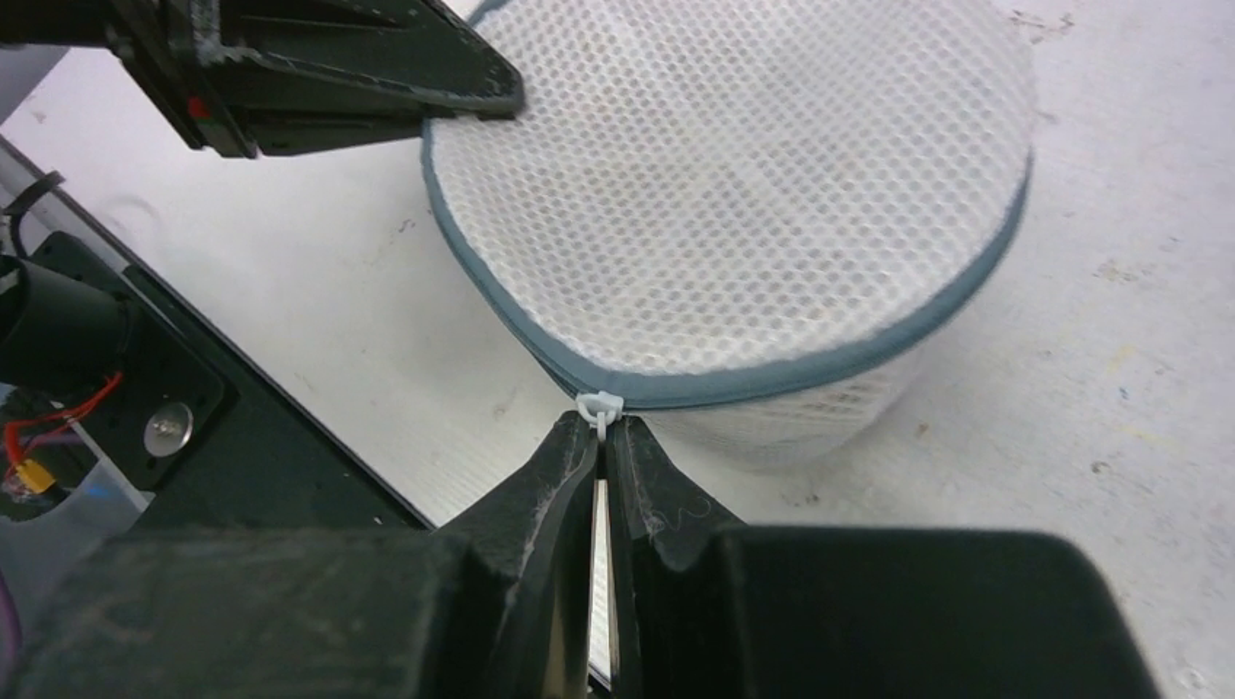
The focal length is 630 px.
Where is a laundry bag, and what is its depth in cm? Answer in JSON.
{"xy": [731, 219], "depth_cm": 14.1}
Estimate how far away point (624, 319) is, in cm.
13.6
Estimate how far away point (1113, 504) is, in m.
0.230
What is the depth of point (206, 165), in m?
0.404
